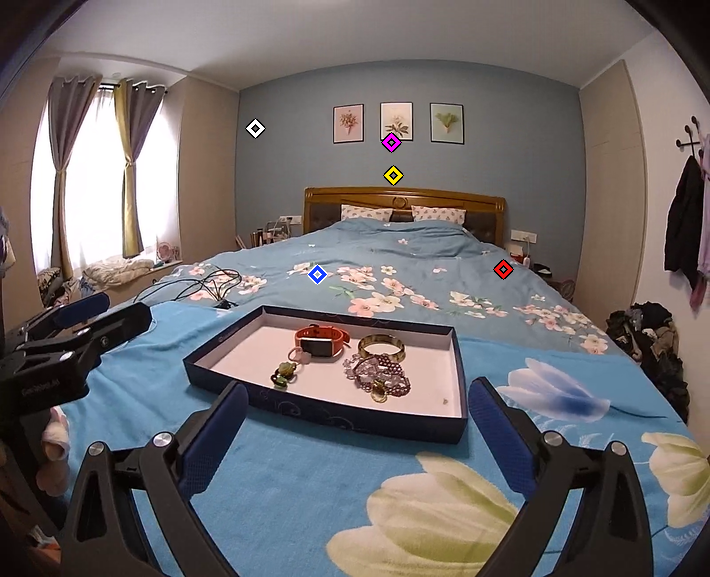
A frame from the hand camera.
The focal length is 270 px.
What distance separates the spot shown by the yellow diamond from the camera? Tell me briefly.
Its depth is about 2.19 meters.

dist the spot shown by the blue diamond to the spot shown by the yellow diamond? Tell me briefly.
About 1.77 meters, straight-line.

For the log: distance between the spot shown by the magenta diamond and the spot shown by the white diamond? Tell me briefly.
Best guess: 1.52 meters.

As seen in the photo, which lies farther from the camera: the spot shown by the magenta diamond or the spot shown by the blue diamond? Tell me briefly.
My answer is the spot shown by the magenta diamond.

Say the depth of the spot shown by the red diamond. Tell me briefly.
Depth: 1.22 meters.

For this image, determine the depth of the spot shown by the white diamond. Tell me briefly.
Somewhere near 2.35 meters.

